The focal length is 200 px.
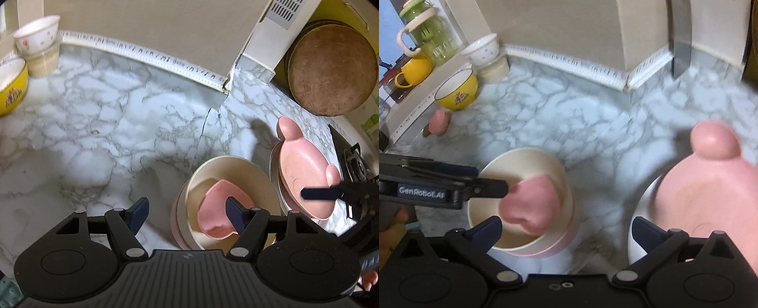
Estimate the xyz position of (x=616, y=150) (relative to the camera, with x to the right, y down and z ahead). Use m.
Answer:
(0.074, -0.005, 0.309)

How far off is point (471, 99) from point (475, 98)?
30 millimetres

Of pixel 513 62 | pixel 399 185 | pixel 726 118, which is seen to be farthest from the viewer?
pixel 513 62

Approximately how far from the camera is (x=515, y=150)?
8.91 inches

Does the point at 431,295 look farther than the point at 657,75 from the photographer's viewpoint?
No

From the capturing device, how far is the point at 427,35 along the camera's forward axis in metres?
0.417

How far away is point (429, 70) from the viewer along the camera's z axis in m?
0.483

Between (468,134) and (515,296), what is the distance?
0.455m

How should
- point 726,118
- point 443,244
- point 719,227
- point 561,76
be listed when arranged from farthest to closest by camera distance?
point 561,76, point 726,118, point 719,227, point 443,244

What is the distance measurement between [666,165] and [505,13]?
19.40 inches

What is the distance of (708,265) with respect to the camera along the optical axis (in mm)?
51

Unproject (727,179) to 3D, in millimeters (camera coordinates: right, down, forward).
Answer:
(199, 28, 195)

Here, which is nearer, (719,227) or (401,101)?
(719,227)

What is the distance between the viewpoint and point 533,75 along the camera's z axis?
50.4 cm

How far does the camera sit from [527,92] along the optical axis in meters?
0.465

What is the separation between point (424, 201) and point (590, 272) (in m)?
0.199

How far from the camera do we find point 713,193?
0.658 feet

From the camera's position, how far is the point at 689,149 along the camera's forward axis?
27.7 centimetres

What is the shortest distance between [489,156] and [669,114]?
341 mm

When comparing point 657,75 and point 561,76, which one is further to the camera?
point 561,76

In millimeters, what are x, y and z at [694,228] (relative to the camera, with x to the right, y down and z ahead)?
(148, 84, 191)

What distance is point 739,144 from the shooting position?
19.0 cm

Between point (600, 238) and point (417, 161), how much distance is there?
0.242 metres
